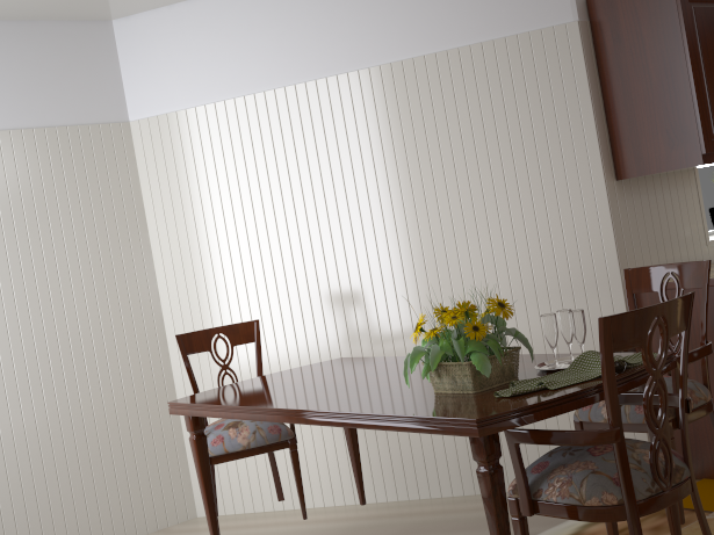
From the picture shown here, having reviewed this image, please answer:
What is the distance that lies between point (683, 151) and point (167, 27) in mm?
2481

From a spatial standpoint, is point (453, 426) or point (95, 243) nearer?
point (453, 426)

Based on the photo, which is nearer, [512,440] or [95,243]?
[512,440]

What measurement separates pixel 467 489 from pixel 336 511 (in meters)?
0.62

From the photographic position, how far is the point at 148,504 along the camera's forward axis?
4.94 metres

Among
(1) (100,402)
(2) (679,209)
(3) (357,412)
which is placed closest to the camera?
(3) (357,412)

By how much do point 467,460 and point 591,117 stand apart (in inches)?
62.7

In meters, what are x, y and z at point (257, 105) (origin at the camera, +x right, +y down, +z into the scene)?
(-0.46, -0.75, 4.77)

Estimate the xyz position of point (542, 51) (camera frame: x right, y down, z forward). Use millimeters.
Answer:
(784, -912, 4272)

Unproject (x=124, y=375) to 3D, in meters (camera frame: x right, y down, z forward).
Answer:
(-1.09, 0.51, 4.92)

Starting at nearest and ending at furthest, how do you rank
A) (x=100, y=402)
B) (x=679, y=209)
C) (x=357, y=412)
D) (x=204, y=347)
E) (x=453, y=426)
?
1. (x=453, y=426)
2. (x=357, y=412)
3. (x=204, y=347)
4. (x=679, y=209)
5. (x=100, y=402)

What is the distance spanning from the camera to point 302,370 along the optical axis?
3765 mm

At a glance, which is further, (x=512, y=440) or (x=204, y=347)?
(x=204, y=347)

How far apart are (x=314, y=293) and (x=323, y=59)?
107 centimetres

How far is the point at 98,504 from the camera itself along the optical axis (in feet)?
15.8

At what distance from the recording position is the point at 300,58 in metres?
4.69

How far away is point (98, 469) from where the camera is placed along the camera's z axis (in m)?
4.82

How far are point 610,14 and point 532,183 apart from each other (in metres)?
0.77

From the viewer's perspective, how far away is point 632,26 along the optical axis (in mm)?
4082

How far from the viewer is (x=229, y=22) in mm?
4803

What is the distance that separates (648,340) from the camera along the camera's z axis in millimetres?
2277

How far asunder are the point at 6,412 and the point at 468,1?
269 centimetres

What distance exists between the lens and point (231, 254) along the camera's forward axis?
193 inches
